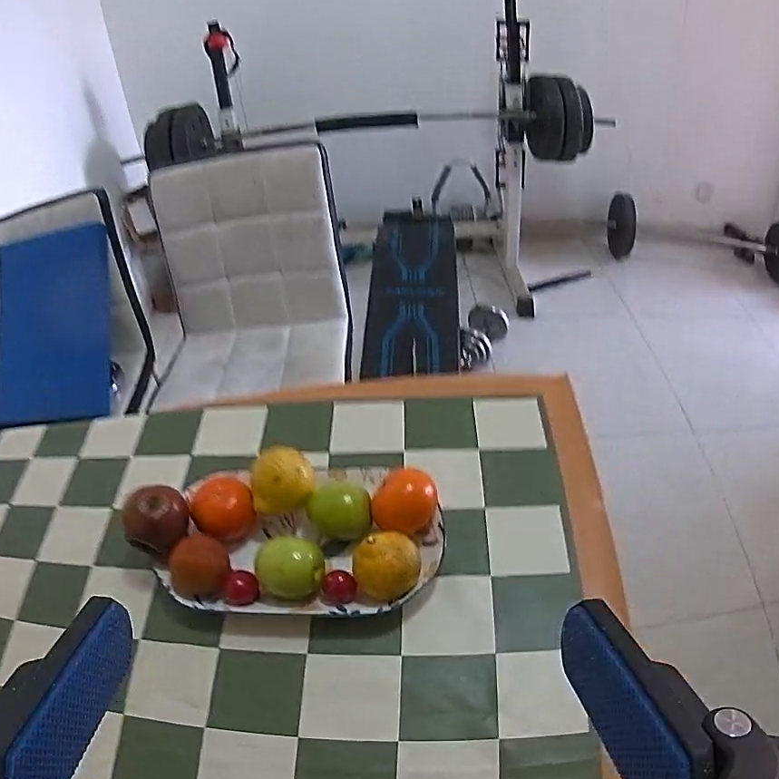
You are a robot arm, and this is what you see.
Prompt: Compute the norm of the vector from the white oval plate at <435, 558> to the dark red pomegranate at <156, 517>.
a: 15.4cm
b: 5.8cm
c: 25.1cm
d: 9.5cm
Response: c: 25.1cm

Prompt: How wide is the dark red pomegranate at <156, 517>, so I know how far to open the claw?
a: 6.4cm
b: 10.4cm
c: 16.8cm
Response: a: 6.4cm

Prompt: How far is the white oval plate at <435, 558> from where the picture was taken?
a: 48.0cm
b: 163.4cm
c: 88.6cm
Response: a: 48.0cm

